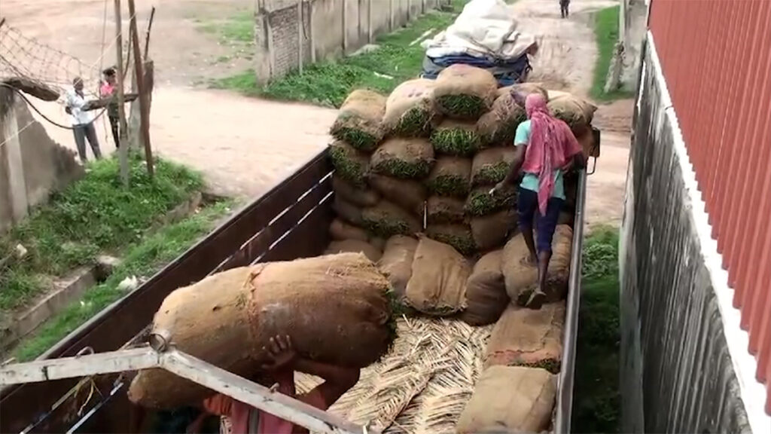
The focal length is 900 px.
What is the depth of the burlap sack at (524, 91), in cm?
599.2
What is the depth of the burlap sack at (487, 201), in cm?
591.4
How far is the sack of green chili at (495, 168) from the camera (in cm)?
589.1
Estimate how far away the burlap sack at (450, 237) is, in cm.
621.1
